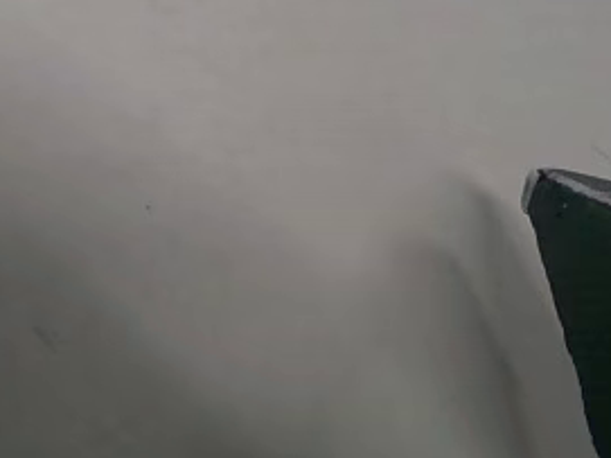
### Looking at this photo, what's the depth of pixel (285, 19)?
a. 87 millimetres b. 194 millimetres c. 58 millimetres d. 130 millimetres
d. 130 millimetres

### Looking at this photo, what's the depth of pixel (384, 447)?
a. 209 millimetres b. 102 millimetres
b. 102 millimetres

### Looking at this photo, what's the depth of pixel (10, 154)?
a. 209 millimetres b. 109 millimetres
b. 109 millimetres

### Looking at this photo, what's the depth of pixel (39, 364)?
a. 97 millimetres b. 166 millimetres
a. 97 millimetres

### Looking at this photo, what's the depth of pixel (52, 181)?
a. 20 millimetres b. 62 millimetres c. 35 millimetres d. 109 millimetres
d. 109 millimetres

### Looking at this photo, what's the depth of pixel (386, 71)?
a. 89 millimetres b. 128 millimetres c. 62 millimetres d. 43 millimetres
b. 128 millimetres

